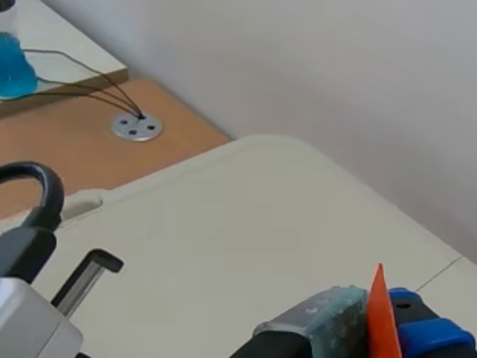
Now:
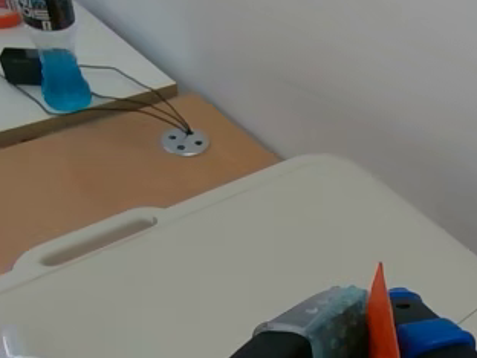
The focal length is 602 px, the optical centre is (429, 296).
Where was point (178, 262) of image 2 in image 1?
[125, 242]
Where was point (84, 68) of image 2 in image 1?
[29, 52]
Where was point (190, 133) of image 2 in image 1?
[142, 118]
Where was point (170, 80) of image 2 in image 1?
[120, 64]
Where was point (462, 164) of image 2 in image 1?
[414, 142]
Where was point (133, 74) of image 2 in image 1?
[81, 58]
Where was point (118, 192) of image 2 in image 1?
[68, 178]
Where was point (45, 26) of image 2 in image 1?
out of view
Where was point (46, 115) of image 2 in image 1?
out of view
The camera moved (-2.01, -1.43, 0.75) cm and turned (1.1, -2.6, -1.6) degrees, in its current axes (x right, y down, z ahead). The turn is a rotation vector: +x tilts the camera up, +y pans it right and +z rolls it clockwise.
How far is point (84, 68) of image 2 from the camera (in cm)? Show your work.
Same point in image 1: (29, 52)
Lens distortion: too large to triangulate
Depth ≈ 102.5 cm
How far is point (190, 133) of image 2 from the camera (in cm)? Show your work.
Same point in image 1: (142, 118)
Lens distortion: small
Corrected for the turn = (142, 118) rotated by (-1.1, 2.6, 1.6) degrees = (181, 127)
Disparity in x = 181 − 190 = -9 px, too small to triangulate
Depth ≈ 98.3 cm
